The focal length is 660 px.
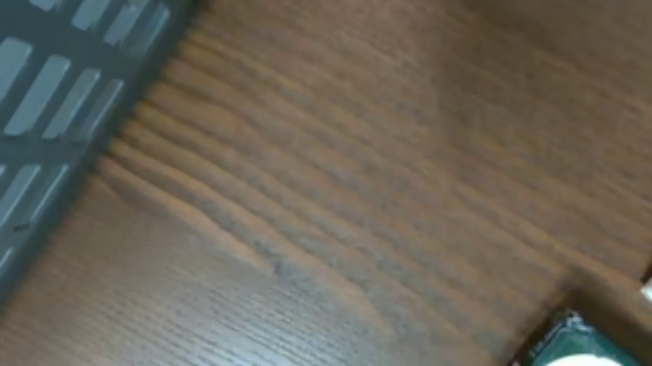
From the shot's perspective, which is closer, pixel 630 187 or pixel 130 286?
pixel 630 187

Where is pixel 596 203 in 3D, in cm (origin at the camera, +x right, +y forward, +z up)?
(11.8, 27.3, -0.9)

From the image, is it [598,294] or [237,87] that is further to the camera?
[237,87]

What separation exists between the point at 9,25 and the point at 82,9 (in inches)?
1.28

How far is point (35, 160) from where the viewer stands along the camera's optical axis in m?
0.245

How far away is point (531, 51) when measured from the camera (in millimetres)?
280

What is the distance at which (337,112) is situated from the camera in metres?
0.291

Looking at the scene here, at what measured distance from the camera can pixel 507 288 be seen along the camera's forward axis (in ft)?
0.907

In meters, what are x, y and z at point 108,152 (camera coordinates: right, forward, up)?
(-0.092, 0.303, 0.013)

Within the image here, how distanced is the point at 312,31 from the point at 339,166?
0.199 feet

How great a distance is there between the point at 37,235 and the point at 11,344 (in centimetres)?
5.2

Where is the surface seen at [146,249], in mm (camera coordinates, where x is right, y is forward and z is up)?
(-76, 299, -29)

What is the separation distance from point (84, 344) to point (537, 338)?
0.644 feet

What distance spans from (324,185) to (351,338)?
68 mm

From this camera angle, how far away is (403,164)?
0.286 meters

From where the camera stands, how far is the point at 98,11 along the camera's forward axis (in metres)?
0.217

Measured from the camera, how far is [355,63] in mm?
291

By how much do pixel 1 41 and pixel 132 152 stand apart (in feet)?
0.403

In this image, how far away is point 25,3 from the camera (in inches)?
7.06

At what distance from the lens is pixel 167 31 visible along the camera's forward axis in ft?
0.924
